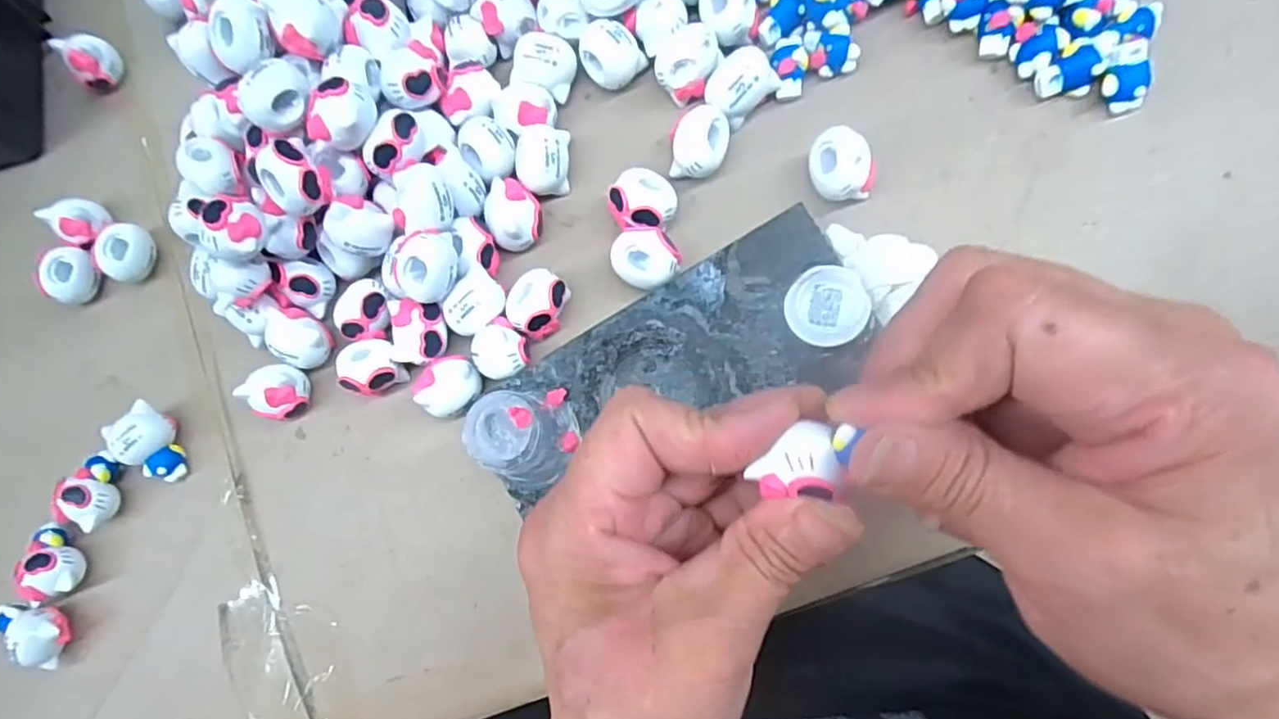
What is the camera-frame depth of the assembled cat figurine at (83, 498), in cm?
28.5
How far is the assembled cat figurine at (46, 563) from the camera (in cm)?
28.7
